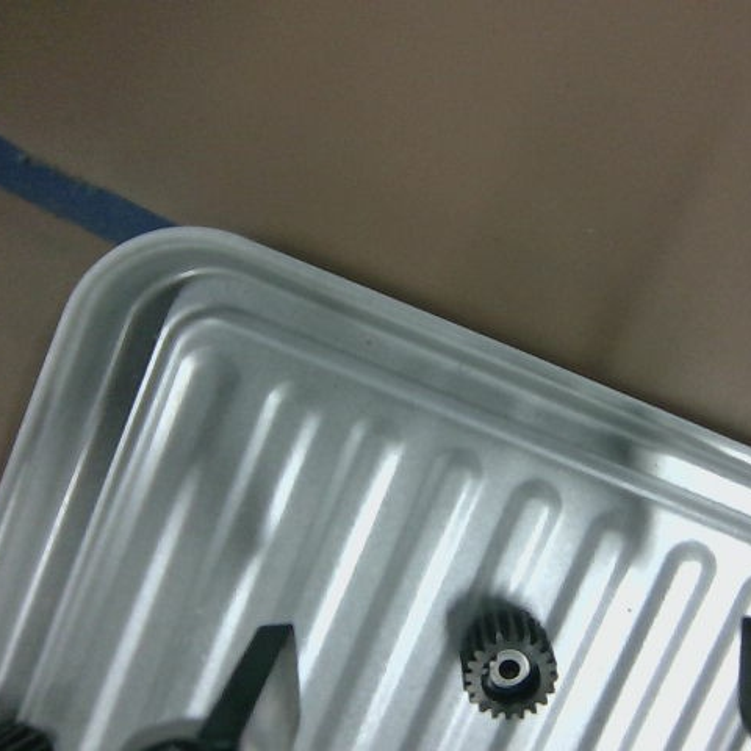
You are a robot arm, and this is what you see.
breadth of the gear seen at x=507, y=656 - 0.021 metres
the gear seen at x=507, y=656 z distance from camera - 0.165 metres
